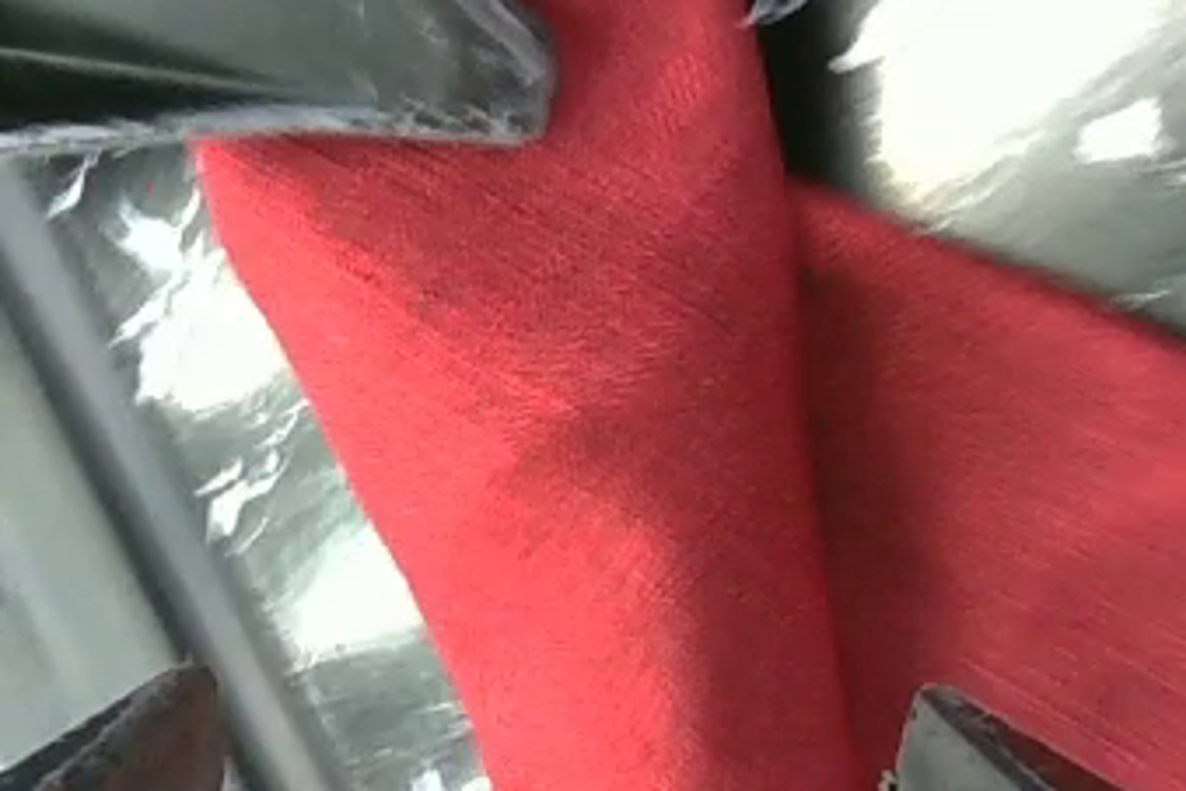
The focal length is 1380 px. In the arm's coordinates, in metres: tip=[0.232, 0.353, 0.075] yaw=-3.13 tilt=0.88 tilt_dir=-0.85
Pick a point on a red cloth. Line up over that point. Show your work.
Red cloth: pixel (729, 463)
Where the gripper would land: (670, 650)
Offset right in the picture ~ 0.001 m
Offset up in the picture ~ 0.022 m
Picture right, in the arm's axes = (cos(yaw), sin(yaw)) = (cos(-3.13), sin(-3.13)) = (-1.000, -0.012)
Picture up, in the arm's axes = (-sin(yaw), cos(yaw)) = (0.012, -1.000)
Move = offset right * picture right + offset up * picture up = 0.001 * (-1.000, -0.012) + 0.022 * (0.012, -1.000) = (-0.001, -0.022) m
Goal = tip + move = (0.232, 0.353) + (-0.001, -0.022) = (0.231, 0.331) m
Distance to move = sqrt((-0.001)**2 + (-0.022)**2) = 0.022 m
Already lined up (within 0.02 m)? 0.022 >= 0.02, so no
